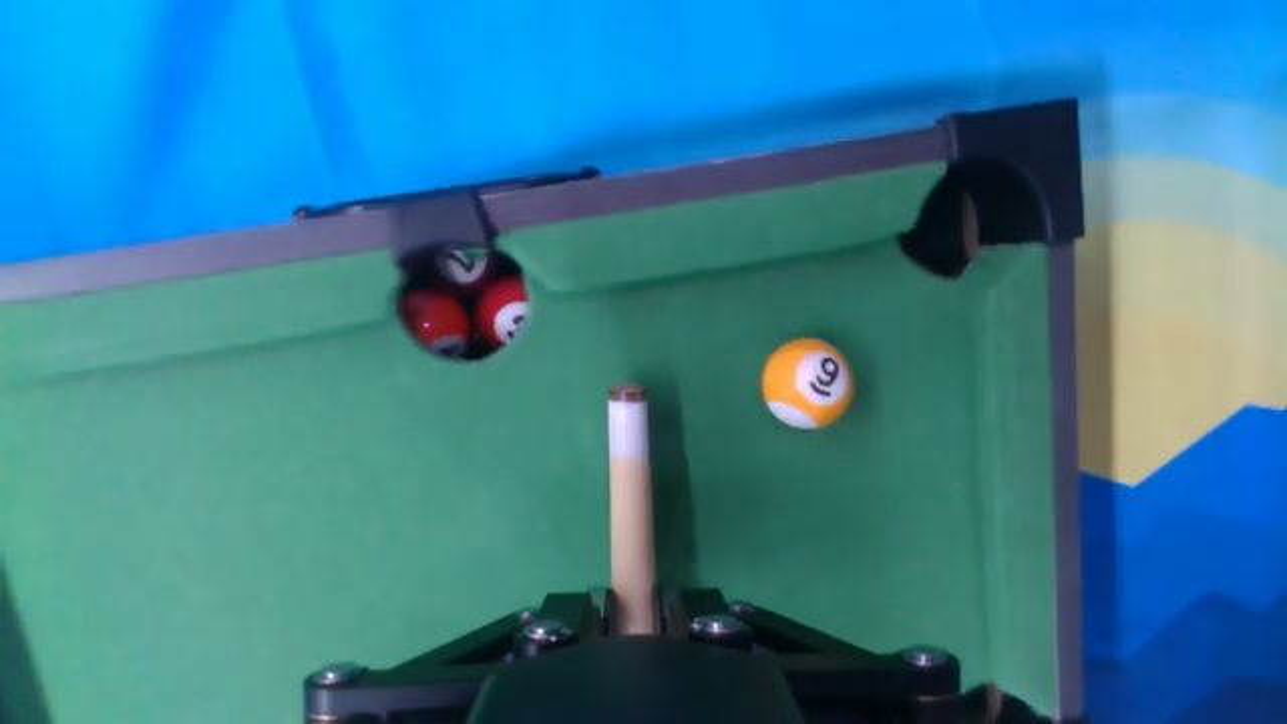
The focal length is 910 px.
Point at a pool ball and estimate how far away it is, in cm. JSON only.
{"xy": [807, 383], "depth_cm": 25.0}
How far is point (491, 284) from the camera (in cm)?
28.4
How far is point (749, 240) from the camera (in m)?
0.248
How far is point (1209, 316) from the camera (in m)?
0.358
